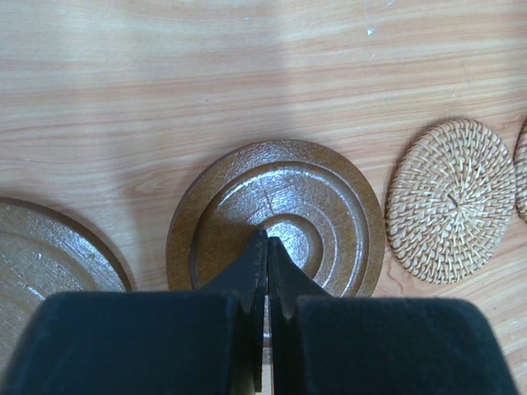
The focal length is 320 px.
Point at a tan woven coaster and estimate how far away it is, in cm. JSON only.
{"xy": [450, 199], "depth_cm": 18.9}
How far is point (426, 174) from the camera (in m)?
0.181
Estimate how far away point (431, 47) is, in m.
0.175
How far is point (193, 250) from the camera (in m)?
0.139
